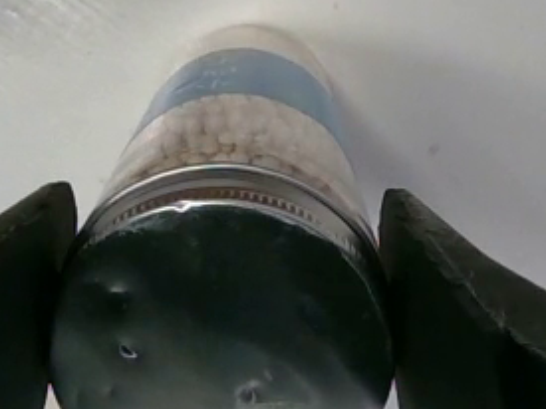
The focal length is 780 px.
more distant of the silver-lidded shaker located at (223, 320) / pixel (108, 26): pixel (108, 26)
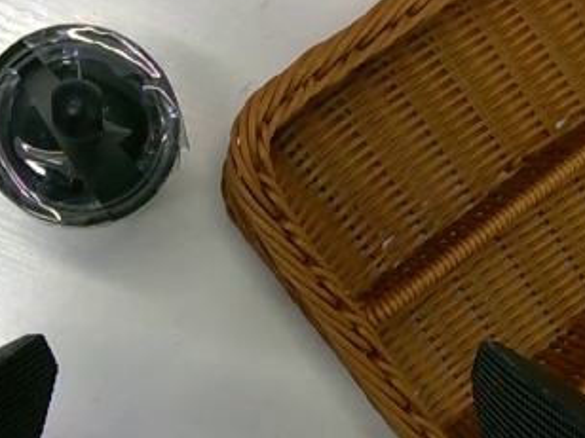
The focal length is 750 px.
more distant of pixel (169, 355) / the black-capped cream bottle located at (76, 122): pixel (169, 355)
